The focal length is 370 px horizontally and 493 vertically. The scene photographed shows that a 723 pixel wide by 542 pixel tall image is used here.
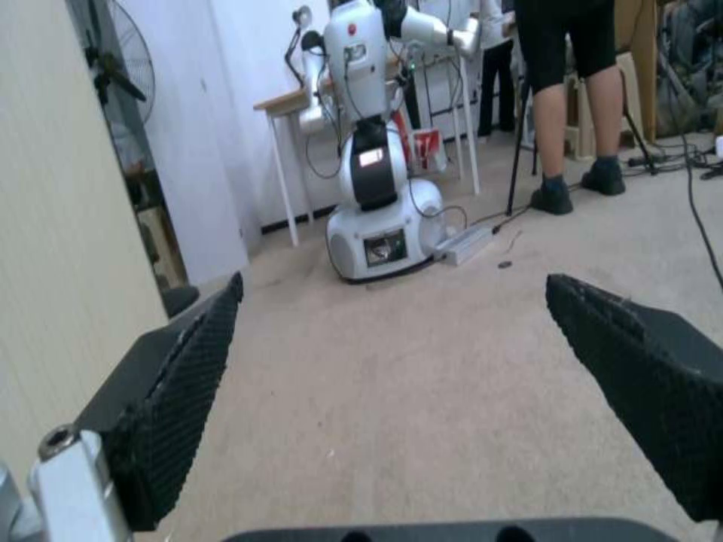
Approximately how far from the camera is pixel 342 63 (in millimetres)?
1367

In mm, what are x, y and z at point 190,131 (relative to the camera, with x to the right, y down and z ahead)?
(-968, -611, 2074)

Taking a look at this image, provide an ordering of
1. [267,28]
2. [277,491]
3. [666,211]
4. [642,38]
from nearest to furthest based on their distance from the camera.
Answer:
[277,491]
[666,211]
[642,38]
[267,28]

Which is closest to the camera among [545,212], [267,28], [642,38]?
[545,212]

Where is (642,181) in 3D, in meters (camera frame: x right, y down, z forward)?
(1.183, -0.298, 1.538)

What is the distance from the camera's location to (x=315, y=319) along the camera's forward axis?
1.398 m

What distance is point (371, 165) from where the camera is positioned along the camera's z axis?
1372 mm

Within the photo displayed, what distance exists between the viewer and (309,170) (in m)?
2.607

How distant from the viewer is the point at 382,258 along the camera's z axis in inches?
57.46

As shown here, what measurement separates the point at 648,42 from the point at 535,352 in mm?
1843

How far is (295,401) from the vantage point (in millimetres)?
1028

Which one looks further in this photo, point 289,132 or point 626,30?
point 289,132

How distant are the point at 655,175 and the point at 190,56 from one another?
91.52 inches

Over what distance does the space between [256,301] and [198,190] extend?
30.29 inches

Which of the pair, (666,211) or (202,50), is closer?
(666,211)

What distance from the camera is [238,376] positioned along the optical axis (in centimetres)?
124.4

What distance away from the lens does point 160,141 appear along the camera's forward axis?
2.065 meters

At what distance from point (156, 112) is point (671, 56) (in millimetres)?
2911

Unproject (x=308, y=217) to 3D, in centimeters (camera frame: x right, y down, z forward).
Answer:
(-38.4, -31.6, 269.4)

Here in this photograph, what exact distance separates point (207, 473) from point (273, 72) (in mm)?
2100

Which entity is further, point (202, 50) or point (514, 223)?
point (202, 50)

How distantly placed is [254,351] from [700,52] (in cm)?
266.8

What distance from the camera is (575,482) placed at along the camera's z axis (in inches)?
24.48
